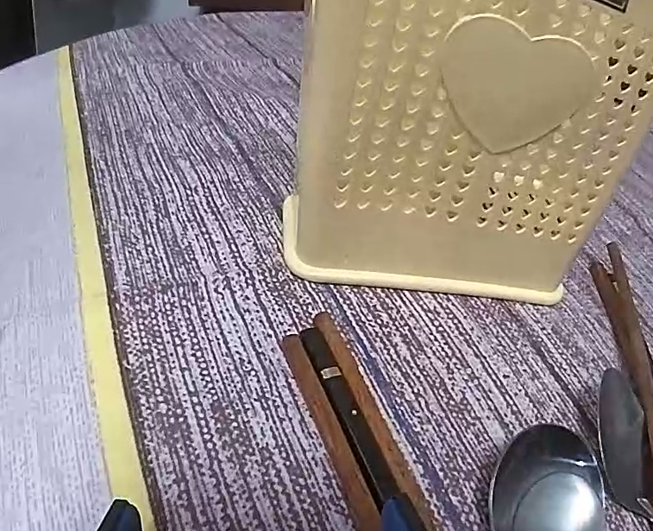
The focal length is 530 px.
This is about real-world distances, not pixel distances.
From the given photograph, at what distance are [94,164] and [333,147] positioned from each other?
0.513 feet

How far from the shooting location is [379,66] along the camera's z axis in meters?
0.159

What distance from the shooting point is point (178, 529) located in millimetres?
129

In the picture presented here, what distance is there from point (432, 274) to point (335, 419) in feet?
0.282

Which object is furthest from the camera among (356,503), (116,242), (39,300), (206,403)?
(116,242)

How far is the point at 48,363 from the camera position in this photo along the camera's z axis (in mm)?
165

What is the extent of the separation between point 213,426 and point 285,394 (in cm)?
2.7

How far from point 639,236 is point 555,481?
0.236 metres

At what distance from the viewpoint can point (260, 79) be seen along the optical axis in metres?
0.385

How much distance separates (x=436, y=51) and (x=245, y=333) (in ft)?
0.388

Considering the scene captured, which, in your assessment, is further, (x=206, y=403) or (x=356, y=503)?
(x=206, y=403)

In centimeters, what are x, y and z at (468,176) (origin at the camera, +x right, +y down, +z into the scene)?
(5.2, -3.4, 19.0)

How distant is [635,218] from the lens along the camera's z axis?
327 millimetres

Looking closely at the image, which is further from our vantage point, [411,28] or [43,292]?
[43,292]

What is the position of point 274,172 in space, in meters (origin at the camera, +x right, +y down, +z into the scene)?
(-0.027, -0.050, 0.279)

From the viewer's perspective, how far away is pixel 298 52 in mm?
455

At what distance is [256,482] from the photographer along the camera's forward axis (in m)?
0.145

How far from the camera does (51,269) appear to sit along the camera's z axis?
200mm

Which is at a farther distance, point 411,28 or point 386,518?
point 411,28

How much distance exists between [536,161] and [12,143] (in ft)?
0.931

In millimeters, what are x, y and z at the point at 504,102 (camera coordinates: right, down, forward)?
(60, -57, 167)

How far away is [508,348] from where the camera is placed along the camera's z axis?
20.6 centimetres

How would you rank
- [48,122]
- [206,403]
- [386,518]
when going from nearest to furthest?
[386,518]
[206,403]
[48,122]
